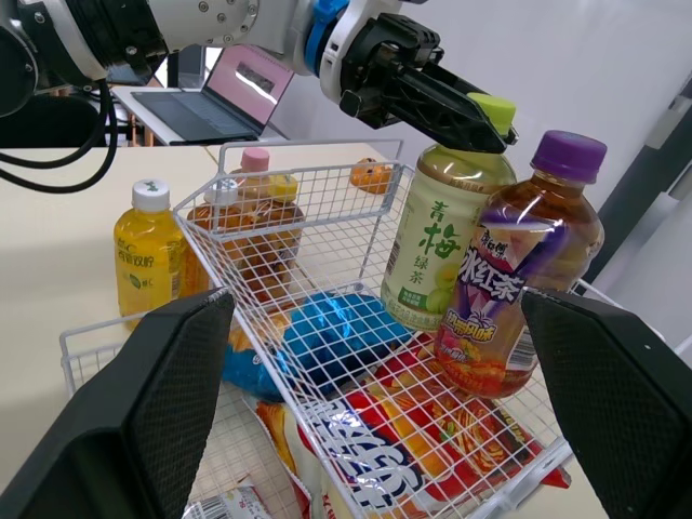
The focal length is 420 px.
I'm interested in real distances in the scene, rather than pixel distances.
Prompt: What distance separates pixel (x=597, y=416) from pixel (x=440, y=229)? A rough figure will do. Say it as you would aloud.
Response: Seventeen centimetres

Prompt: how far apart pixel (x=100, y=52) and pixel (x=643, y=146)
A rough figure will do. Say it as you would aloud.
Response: Seventy-four centimetres

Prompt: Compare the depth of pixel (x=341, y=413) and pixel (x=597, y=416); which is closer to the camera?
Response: Pixel (x=597, y=416)

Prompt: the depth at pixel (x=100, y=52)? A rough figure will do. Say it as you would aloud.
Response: Twenty-five centimetres

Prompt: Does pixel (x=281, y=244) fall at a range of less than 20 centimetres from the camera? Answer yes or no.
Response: No

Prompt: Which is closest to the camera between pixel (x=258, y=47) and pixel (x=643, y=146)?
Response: Pixel (x=258, y=47)

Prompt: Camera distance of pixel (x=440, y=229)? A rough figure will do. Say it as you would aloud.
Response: Twenty-four centimetres

